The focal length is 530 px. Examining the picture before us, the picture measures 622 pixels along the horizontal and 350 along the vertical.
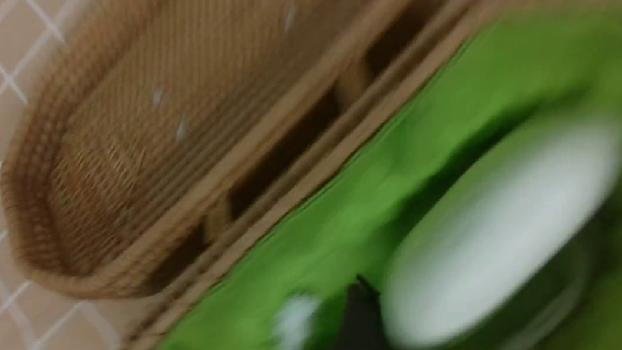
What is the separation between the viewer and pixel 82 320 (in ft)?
1.193

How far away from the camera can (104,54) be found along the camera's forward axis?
34.3 cm

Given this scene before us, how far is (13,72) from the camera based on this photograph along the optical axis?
0.400 m

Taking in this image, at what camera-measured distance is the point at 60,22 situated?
392mm

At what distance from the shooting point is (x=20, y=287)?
379 millimetres

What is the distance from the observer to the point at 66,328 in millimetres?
366

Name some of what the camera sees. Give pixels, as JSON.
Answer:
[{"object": "radish", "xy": [497, 232]}]

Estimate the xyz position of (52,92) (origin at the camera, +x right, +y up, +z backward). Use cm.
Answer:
(-16.5, 5.2, -34.6)

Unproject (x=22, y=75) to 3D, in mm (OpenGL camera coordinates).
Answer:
(-211, 72, -397)

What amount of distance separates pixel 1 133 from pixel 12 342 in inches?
5.93

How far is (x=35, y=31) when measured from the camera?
39.9cm

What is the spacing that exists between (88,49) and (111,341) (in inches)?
7.49

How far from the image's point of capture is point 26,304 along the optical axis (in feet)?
1.236
